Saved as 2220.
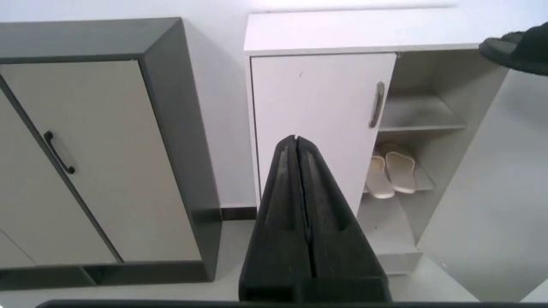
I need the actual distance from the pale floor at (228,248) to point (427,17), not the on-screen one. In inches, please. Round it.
Approx. 35 inches
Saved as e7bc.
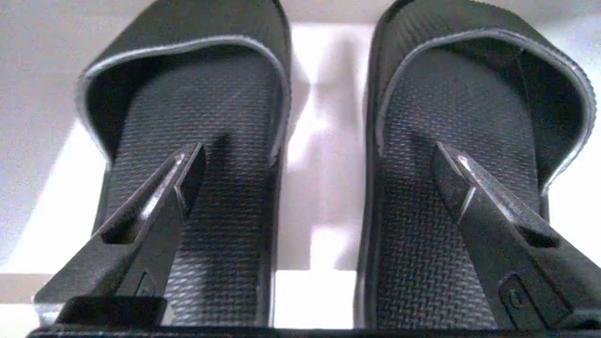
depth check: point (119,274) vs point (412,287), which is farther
Point (412,287)
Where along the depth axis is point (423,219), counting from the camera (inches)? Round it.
Approx. 5 inches
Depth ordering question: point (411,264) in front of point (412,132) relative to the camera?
Yes
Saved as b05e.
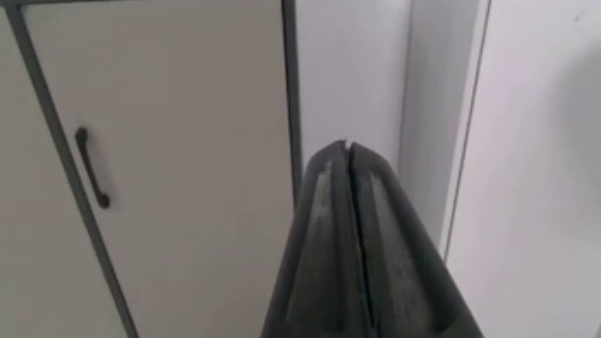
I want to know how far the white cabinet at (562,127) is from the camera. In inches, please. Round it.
Approx. 23 inches
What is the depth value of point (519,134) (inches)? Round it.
Approx. 23 inches
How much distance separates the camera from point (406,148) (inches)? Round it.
Approx. 34 inches
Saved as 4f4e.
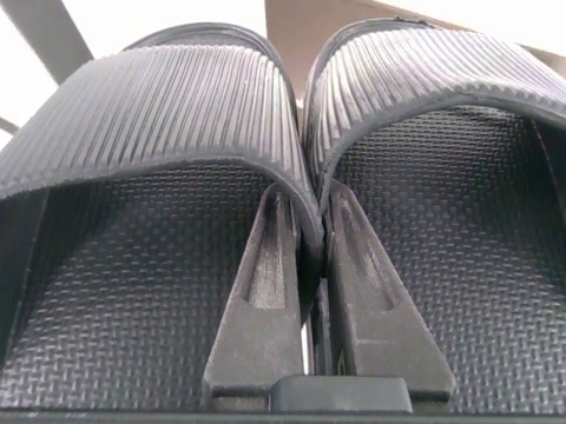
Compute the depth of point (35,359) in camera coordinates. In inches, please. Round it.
Approx. 5 inches
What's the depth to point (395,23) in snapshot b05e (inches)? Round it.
Approx. 32 inches
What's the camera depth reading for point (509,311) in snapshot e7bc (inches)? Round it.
Approx. 3 inches
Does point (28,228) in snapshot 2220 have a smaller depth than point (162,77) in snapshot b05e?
No
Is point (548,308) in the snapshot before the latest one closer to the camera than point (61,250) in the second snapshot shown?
No
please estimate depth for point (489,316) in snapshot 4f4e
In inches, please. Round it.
Approx. 5 inches
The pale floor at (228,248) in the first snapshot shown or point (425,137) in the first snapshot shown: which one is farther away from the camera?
The pale floor at (228,248) in the first snapshot shown
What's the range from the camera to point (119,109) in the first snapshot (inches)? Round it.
Approx. 20 inches
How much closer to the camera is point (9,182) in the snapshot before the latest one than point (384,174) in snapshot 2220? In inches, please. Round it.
6 inches
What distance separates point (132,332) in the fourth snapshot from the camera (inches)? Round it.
Approx. 5 inches
